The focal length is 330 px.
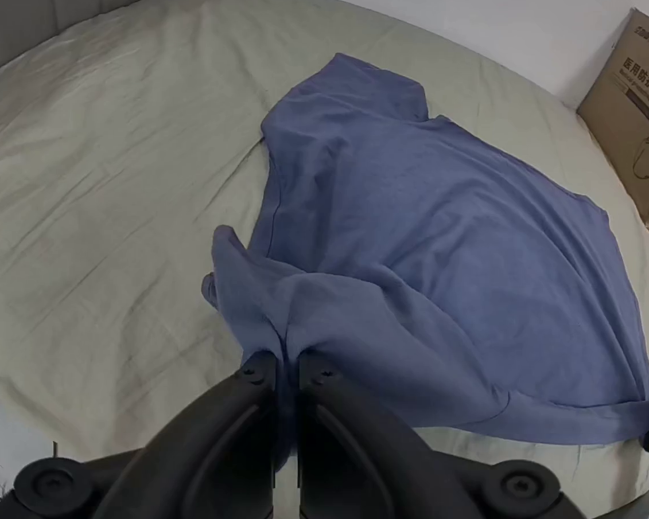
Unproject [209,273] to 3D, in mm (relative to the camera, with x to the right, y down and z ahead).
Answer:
(-90, 12, 245)

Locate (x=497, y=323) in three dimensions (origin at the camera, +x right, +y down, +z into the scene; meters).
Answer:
(0.170, 0.066, 0.292)

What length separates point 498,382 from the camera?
0.256m

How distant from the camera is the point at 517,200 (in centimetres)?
42.1

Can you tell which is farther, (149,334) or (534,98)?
(534,98)

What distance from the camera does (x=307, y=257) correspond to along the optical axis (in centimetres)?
27.7

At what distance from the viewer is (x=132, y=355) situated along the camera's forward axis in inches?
7.71

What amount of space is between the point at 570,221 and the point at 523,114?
35.6cm

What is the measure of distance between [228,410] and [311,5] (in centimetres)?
97.4

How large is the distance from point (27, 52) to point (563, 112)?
1.439m

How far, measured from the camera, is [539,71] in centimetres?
88.6

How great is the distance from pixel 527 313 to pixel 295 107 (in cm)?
36.3

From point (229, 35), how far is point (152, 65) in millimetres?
184

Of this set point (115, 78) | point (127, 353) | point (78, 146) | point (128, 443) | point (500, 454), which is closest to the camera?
point (128, 443)

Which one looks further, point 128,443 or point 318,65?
point 318,65

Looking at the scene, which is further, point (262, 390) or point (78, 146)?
point (78, 146)

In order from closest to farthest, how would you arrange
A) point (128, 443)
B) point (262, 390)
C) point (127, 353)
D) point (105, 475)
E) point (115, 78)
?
point (105, 475) < point (262, 390) < point (128, 443) < point (127, 353) < point (115, 78)

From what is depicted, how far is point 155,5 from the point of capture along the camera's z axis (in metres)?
0.537

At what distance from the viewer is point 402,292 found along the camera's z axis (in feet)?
0.844

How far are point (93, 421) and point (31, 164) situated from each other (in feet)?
0.909

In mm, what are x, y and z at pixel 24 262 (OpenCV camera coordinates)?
(-249, 13, 196)

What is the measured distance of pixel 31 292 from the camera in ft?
0.617

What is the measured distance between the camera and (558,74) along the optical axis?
2.855ft
